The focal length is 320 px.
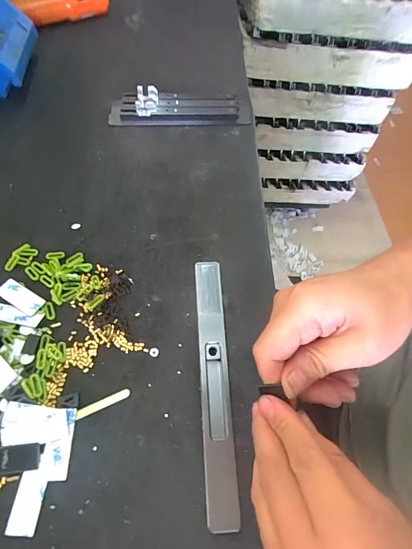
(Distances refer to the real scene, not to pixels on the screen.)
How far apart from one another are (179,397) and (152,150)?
0.323 metres

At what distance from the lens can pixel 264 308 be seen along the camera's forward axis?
0.327 m

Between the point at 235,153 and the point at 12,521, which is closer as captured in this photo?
the point at 12,521

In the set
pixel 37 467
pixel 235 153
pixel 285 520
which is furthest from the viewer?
pixel 235 153

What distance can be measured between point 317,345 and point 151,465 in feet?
0.533

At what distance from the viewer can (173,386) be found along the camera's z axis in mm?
286

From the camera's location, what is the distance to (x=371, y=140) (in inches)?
40.30

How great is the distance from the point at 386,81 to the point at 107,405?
1059 millimetres

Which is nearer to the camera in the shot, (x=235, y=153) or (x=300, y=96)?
(x=235, y=153)

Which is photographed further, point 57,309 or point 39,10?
point 39,10

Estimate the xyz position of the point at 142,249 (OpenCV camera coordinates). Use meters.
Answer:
(-0.070, -0.027, 0.356)

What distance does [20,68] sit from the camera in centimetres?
46.0

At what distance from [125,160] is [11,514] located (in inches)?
14.94

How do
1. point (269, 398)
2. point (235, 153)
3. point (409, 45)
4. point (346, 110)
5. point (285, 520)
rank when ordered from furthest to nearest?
point (346, 110) → point (409, 45) → point (235, 153) → point (269, 398) → point (285, 520)

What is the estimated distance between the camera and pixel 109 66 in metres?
0.606

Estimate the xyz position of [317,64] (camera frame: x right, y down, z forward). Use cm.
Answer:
(28.6, -53.7, 81.5)

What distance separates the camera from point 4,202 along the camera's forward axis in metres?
0.378

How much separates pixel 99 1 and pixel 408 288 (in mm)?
701

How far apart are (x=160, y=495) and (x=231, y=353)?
0.127 meters

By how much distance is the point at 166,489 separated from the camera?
9.69 inches

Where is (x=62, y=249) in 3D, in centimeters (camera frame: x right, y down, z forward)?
(-15.7, -2.7, 35.0)

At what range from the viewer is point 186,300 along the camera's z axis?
33.0cm

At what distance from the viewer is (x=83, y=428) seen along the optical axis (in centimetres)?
26.4
